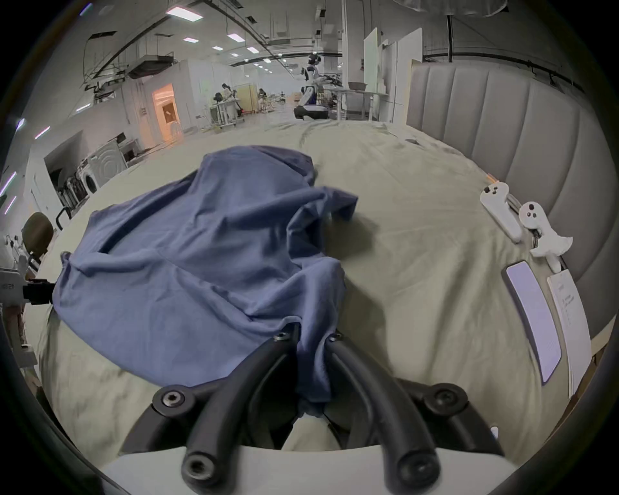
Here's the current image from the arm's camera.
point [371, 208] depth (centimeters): 22
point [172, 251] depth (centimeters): 16
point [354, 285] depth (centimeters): 15
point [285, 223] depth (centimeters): 16
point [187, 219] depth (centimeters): 21
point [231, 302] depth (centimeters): 13
